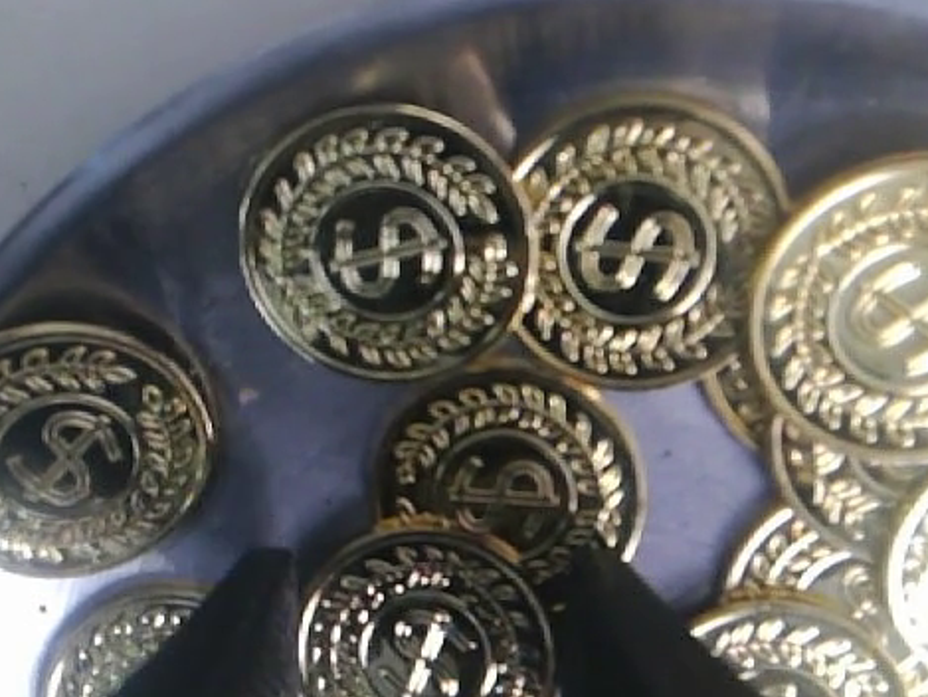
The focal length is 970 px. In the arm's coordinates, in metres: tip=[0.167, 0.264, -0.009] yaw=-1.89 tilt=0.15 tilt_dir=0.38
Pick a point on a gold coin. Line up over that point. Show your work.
Gold coin: pixel (428, 650)
Where the gripper would land: (436, 623)
Offset right in the image: about 0.000 m
Offset up in the image: about 0.001 m
Image right, in the arm's axes = (cos(yaw), sin(yaw)) = (cos(-1.89), sin(-1.89)) = (-0.314, -0.949)
Image up, in the arm's axes = (-sin(yaw), cos(yaw)) = (0.949, -0.314)
Move = offset right * image right + offset up * image up = 0.000 * (-0.314, -0.949) + 0.001 * (0.949, -0.314) = (0.001, 0.000) m
Target = tip + move = (0.167, 0.264) + (0.001, 0.000) = (0.168, 0.264) m
Distance to move = sqrt(0.001^2 + 0.000^2) = 0.001 m
Lined up before the move (within 0.02 m)? 0.001 < 0.02, so yes
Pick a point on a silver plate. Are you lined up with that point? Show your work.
Silver plate: pixel (190, 212)
Where the gripper would land: (436, 623)
Offset right in the image: about -0.029 m
Offset up in the image: about 0.049 m
Image right, in the arm's axes = (cos(yaw), sin(yaw)) = (cos(-1.89), sin(-1.89)) = (-0.314, -0.949)
Image up, in the arm's axes = (-sin(yaw), cos(yaw)) = (0.949, -0.314)
Move = offset right * image right + offset up * image up = -0.029 * (-0.314, -0.949) + 0.049 * (0.949, -0.314) = (0.056, 0.012) m
Target = tip + move = (0.167, 0.264) + (0.056, 0.012) = (0.223, 0.276) m
Distance to move = sqrt(0.056^2 + 0.012^2) = 0.057 m
Lined up (within 0.02 m)? 0.057 >= 0.02, so no
